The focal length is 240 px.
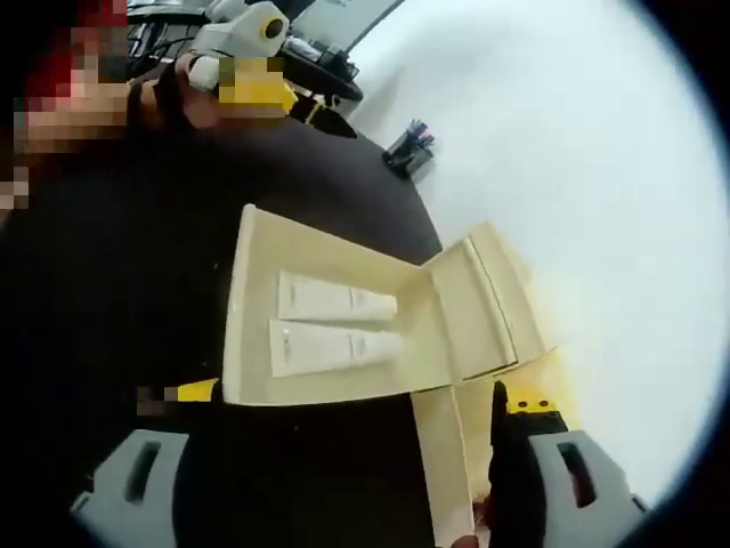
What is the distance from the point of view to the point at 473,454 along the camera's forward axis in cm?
18.6

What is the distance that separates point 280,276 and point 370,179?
30.7 centimetres

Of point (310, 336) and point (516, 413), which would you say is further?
point (310, 336)

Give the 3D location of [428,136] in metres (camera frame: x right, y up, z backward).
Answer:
(0.166, 0.342, -0.519)

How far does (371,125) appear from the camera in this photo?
87.3cm

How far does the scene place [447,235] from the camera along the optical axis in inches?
19.64

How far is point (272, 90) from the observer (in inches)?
3.23

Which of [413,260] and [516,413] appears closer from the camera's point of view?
[516,413]

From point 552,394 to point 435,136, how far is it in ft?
2.148

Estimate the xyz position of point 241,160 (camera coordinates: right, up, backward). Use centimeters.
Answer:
(-14.5, 13.6, -24.3)

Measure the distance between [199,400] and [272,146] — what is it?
329 mm

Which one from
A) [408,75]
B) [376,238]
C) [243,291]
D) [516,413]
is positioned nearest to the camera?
[516,413]

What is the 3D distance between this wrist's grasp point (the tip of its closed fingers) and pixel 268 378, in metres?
0.085

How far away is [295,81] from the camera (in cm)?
86.8

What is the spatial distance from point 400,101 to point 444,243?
640 mm

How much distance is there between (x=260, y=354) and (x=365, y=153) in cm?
48.7

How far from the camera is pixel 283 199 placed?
259 mm

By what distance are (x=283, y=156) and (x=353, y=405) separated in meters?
0.317

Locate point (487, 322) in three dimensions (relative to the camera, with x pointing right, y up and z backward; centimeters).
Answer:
(11.1, -4.3, -19.0)

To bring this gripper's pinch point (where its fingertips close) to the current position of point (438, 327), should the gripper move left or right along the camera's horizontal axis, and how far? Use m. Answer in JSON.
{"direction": "right", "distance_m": 0.065}

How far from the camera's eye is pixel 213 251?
17.4 centimetres

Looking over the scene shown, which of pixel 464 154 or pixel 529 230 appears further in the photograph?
pixel 464 154

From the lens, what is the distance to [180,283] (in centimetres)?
14.2

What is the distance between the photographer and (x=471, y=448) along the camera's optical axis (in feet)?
0.624

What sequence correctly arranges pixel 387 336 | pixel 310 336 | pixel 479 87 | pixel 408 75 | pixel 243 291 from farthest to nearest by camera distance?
pixel 408 75 → pixel 479 87 → pixel 387 336 → pixel 310 336 → pixel 243 291

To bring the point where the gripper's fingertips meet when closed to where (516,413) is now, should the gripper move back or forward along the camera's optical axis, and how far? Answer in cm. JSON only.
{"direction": "back", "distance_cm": 6.1}

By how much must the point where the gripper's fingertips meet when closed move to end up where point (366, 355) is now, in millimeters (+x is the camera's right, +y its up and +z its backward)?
(-7, -14, -69)
